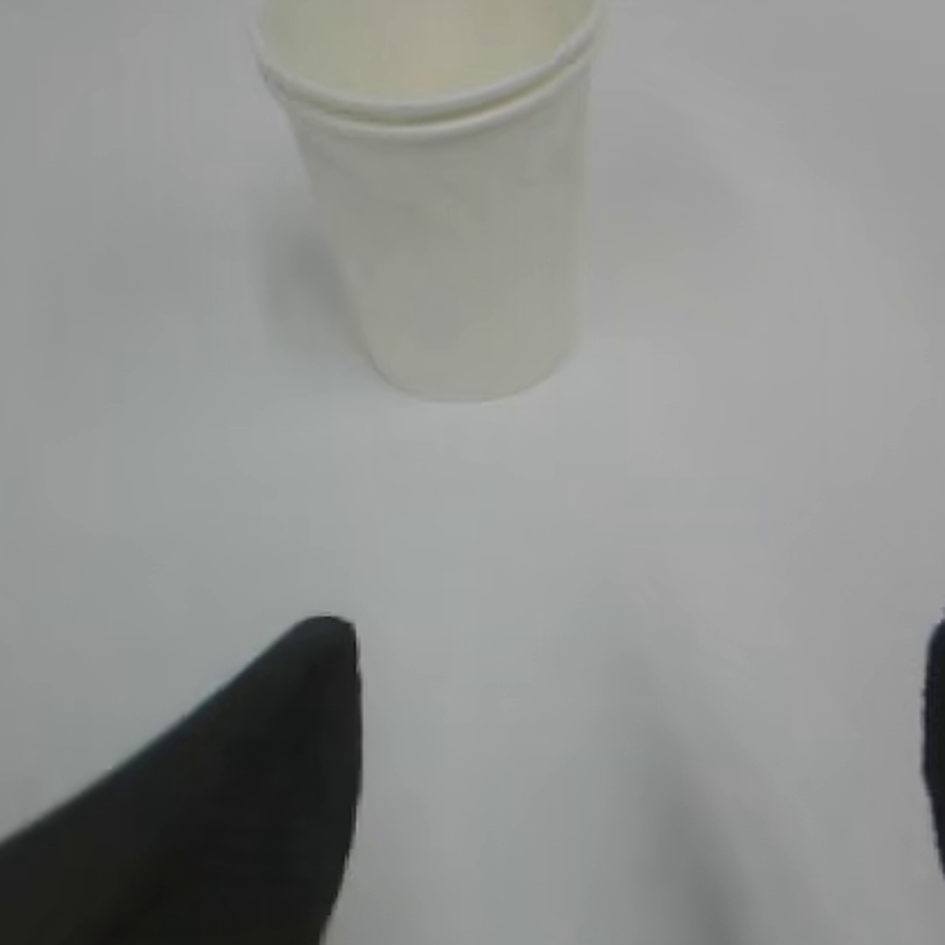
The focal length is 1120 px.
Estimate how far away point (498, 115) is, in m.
0.20
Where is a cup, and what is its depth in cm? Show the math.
Position in the image: (446, 167)
Endpoints: (300, 149), (582, 168)
Apparent size = sqrt((582 - 300)**2 + (168 - 149)**2) = 283 px
True size ~ 5.6 cm
Depth = focal length * true size / apparent size = 1120 * 5.6 / 283 = 22.2 cm
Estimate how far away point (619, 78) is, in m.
0.37
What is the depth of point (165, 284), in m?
0.29
